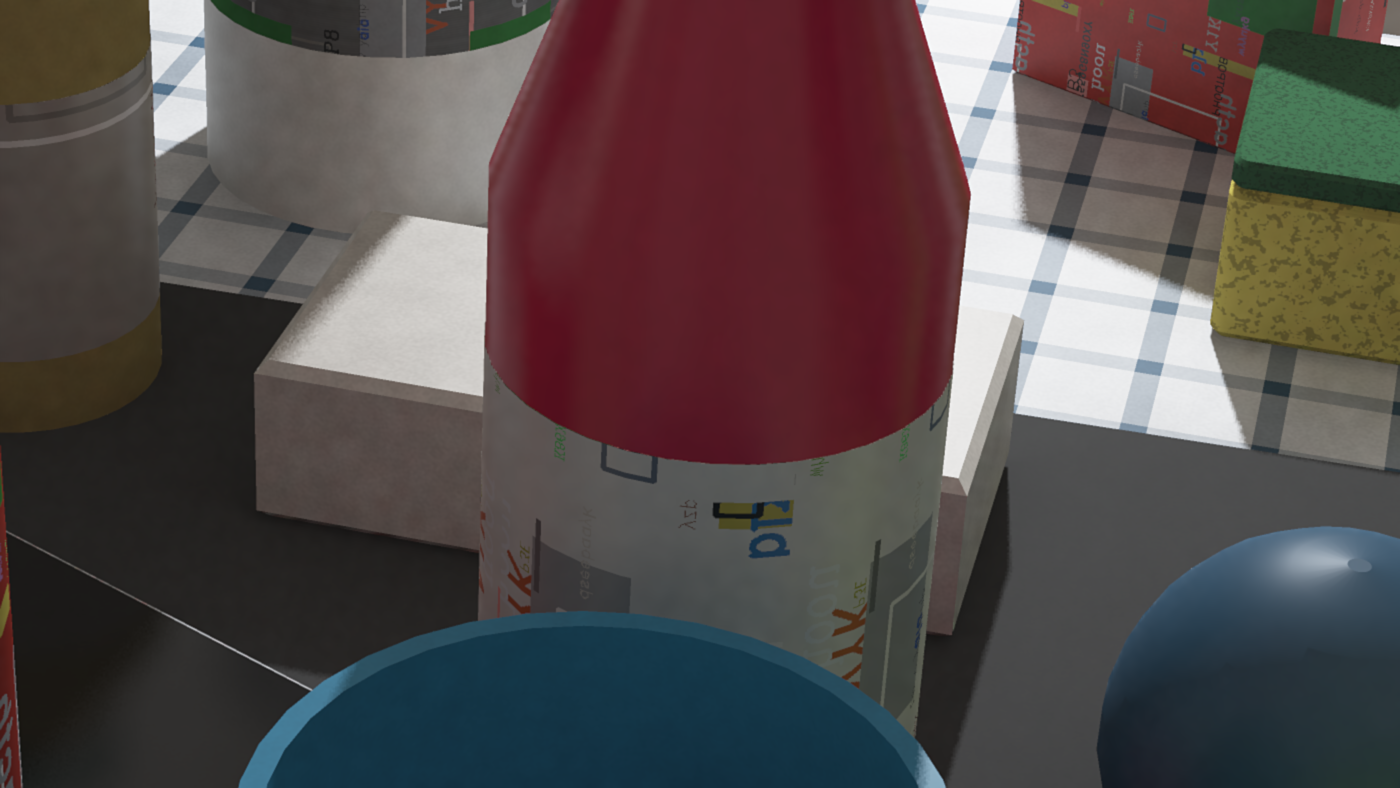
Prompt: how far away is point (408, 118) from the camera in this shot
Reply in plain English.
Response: Around 0.677 metres.

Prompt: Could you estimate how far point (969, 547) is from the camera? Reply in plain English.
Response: It's 0.581 metres away.

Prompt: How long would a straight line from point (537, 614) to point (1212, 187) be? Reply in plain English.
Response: I'd say 0.361 metres.

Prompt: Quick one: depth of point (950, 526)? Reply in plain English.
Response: Looks like 0.565 metres.

